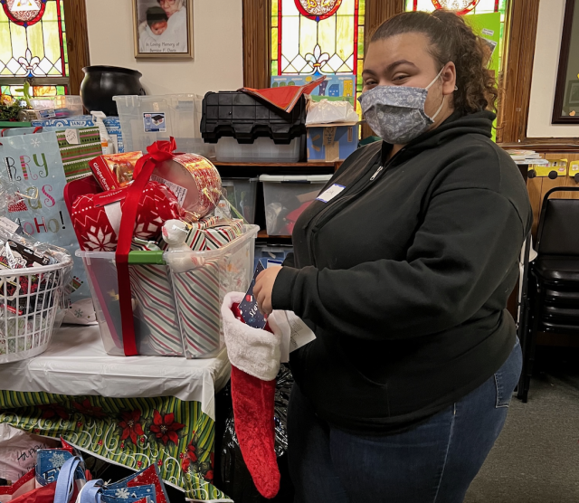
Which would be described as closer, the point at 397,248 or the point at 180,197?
the point at 397,248

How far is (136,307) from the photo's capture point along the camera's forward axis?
3.60 ft

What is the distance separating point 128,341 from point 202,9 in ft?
7.80

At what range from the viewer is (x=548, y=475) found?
6.12 ft

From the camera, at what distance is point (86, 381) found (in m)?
1.10

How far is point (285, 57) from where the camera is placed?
2930mm

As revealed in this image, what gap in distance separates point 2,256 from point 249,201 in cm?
152

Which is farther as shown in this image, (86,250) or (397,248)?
(86,250)

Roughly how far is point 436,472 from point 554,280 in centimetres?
176

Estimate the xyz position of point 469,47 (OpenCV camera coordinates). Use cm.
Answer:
(31, -36, 85)

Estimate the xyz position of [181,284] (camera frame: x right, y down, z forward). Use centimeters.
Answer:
(-23, 7, 104)

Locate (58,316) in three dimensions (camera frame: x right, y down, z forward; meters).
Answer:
(-0.59, 0.17, 1.25)

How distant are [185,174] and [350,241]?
1.73 feet

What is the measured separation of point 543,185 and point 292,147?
1.43m

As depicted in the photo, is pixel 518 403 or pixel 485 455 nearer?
pixel 485 455

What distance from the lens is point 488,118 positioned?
0.83m

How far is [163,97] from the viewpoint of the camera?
8.32 ft

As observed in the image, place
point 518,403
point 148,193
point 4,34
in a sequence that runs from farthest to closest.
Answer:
point 4,34
point 518,403
point 148,193

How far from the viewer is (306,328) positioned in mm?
897

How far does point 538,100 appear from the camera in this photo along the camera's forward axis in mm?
2750

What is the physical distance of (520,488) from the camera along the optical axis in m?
1.80

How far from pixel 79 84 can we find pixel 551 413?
3209 mm

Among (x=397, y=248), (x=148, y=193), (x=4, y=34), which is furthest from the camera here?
(x=4, y=34)
